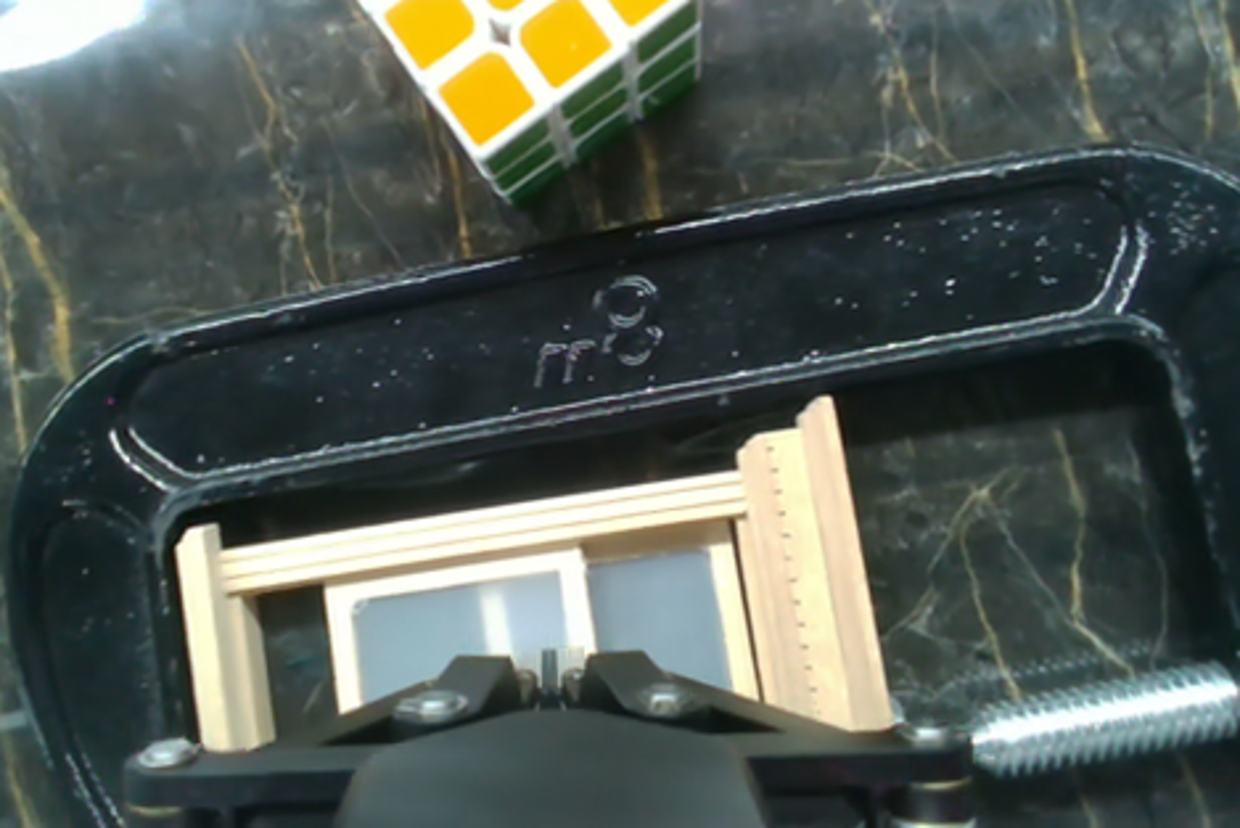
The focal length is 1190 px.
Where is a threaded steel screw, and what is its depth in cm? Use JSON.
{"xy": [1106, 718], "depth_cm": 24.2}
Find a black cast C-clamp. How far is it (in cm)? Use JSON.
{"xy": [828, 273], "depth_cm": 26.1}
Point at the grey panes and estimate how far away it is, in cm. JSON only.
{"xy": [458, 633], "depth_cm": 26.5}
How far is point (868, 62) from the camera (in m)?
0.275
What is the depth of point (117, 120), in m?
0.290
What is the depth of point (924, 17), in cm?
27.5
